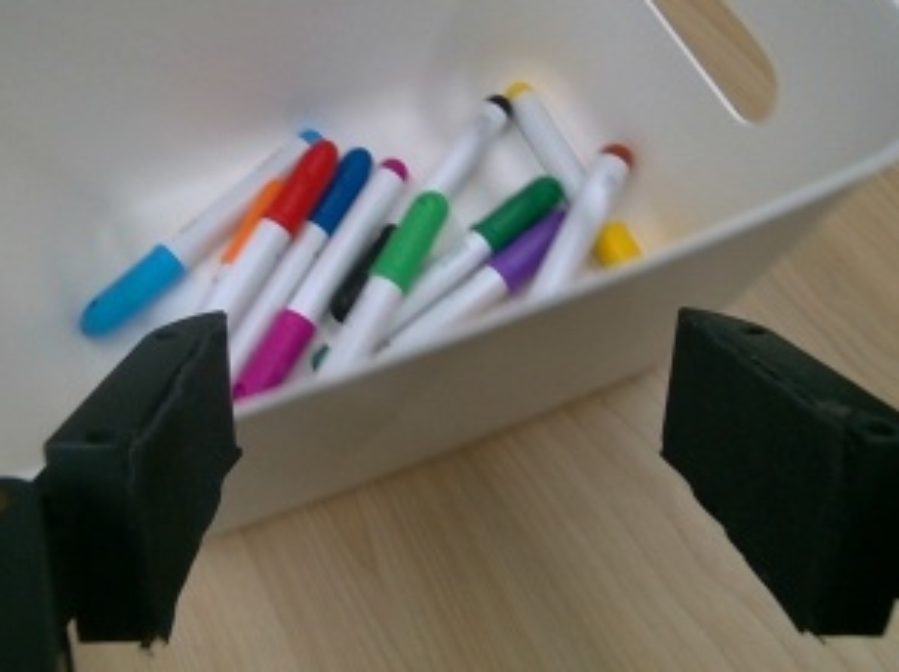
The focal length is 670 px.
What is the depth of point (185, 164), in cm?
30.9
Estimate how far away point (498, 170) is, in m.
0.317
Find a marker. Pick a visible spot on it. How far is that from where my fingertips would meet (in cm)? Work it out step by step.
Where the fingertips would meet: pixel (443, 355), depth ≈ 11.2 cm
Marker: pixel (179, 253), depth ≈ 28.8 cm
Forward = object depth - fingertip depth = 28.8 - 11.2 = 17.6 cm
Right of the fingertips ≈ -10.0 cm
Down from the fingertips ≈ -3.1 cm
Distance = √(forward² + right² + down²) = √(17.6² + (-10.0)² + (-3.1)²) = 20.5 cm
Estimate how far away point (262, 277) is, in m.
0.287
